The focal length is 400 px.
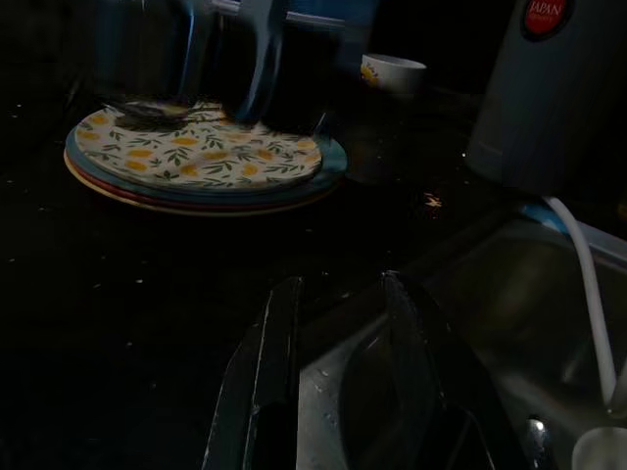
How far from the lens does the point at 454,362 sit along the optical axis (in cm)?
7.2

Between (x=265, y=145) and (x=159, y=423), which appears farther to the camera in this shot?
(x=265, y=145)

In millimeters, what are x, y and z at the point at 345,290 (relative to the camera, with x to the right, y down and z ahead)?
(20, 37, 225)

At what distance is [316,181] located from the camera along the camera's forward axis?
279mm

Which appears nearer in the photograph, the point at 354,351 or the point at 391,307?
the point at 391,307

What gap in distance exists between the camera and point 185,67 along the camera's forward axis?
17.4 cm

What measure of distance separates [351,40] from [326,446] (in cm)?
47.2

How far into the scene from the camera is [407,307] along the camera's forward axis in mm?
88

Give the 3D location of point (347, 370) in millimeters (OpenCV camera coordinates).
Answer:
(18, 70, 188)

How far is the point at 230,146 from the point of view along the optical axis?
30.0cm

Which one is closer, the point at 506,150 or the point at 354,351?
the point at 354,351

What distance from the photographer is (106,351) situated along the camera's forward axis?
16.1 centimetres

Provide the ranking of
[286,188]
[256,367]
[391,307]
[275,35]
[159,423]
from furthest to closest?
[286,188] → [275,35] → [159,423] → [391,307] → [256,367]

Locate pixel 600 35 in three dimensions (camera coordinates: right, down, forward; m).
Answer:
(0.235, -0.155, 0.315)

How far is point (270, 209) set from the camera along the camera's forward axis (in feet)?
0.82

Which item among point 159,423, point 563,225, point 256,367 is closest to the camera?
point 256,367

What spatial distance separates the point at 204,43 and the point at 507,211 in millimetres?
325

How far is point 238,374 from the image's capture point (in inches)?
2.86

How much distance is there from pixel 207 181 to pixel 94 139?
9.4cm

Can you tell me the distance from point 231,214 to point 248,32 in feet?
0.34

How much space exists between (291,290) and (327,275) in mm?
134

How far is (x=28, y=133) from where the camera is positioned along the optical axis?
31.8 cm

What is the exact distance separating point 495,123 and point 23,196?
406 mm
